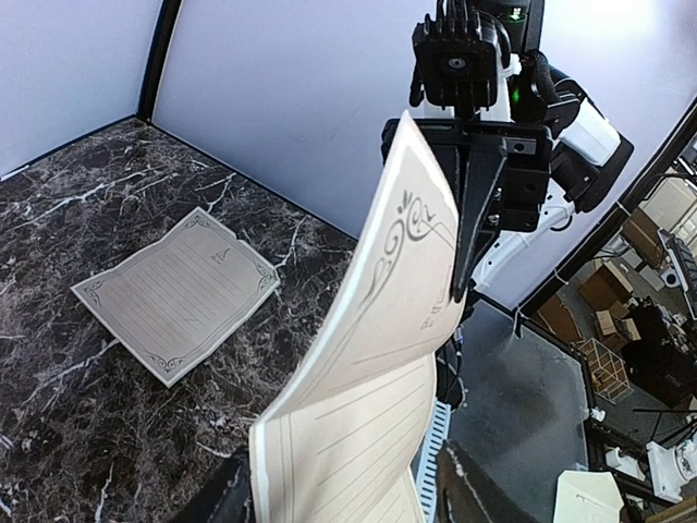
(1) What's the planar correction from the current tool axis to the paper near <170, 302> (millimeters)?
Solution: 229 mm to the left, 148 mm down
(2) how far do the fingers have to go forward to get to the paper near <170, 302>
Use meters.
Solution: 0.337 m
